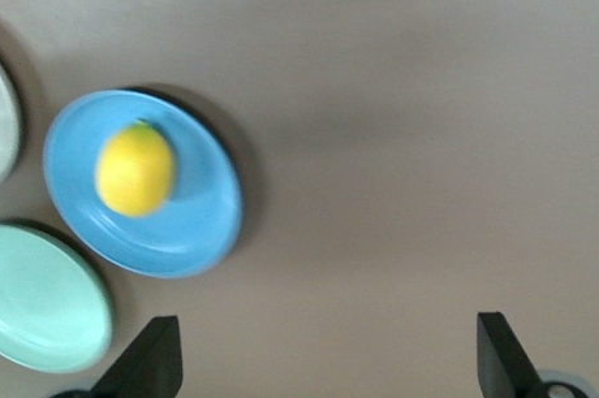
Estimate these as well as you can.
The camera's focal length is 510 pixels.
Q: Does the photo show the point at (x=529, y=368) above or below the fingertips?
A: Below
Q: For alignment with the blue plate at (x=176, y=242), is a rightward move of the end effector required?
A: No
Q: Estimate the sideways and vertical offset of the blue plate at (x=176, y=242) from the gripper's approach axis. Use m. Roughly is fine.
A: Left 0.18 metres and down 0.09 metres
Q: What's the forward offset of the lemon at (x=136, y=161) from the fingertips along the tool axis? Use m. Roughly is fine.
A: 0.28 metres
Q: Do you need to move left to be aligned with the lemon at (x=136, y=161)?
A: Yes
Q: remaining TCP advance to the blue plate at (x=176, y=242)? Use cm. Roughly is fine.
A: 35 centimetres
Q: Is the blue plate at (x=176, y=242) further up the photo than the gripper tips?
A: Yes
